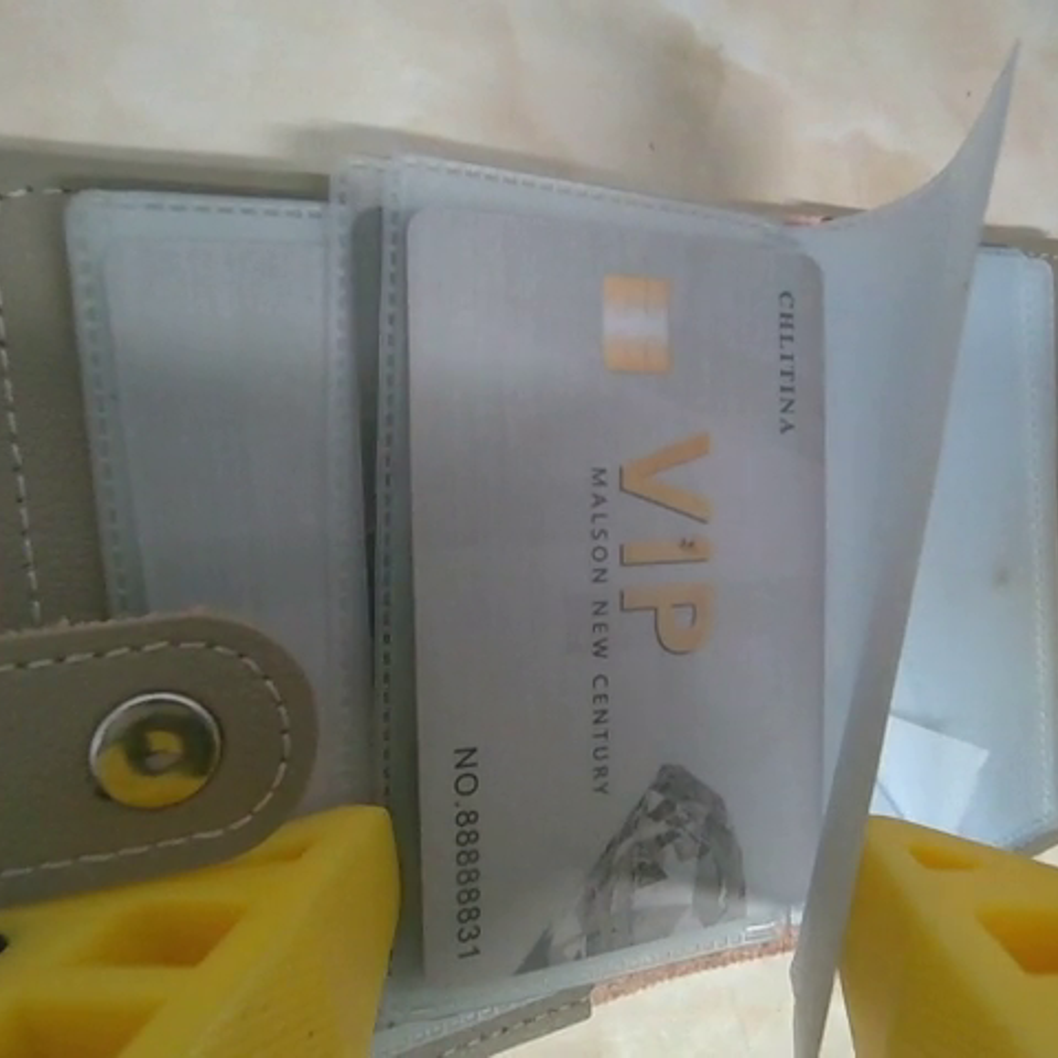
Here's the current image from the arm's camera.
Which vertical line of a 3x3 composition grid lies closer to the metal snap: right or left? left
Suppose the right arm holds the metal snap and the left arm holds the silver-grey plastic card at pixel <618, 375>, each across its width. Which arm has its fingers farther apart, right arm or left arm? left arm
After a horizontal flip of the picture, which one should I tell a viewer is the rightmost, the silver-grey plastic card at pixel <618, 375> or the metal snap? the metal snap
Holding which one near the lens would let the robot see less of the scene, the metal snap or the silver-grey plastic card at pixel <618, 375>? the silver-grey plastic card
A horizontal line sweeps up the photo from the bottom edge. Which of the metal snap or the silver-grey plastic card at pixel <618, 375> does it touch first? the metal snap
